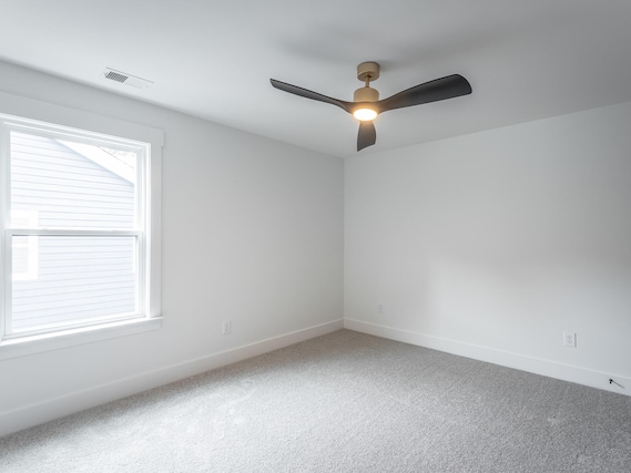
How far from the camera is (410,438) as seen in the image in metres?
2.23

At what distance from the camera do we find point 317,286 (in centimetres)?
455

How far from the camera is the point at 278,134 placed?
3815 millimetres

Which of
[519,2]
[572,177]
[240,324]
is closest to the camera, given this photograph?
[519,2]

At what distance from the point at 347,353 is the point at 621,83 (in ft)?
10.8

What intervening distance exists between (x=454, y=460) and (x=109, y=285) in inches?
108

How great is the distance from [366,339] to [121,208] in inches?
118

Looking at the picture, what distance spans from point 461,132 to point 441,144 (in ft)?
0.99

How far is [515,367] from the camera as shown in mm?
3362

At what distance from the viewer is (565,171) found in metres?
3.10

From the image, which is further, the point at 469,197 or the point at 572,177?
the point at 469,197

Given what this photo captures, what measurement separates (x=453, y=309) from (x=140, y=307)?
3.08 m

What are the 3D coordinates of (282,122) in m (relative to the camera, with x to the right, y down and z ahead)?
(-0.31, -1.09, 3.41)

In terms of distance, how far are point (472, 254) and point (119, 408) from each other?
3.43 metres

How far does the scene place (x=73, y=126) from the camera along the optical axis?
2634 millimetres

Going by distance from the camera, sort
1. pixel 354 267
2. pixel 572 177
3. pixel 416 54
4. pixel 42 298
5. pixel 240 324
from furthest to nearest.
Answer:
pixel 354 267 → pixel 240 324 → pixel 572 177 → pixel 42 298 → pixel 416 54

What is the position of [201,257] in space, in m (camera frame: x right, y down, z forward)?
(-1.06, 0.20, 3.38)

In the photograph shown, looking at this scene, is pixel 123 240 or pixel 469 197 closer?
pixel 123 240

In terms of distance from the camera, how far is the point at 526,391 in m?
2.86

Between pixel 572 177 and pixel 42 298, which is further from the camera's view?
pixel 572 177

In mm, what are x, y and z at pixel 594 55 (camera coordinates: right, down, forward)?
(1693, -1095, 2092)

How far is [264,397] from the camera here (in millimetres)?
2821

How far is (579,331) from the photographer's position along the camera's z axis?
3.03 m
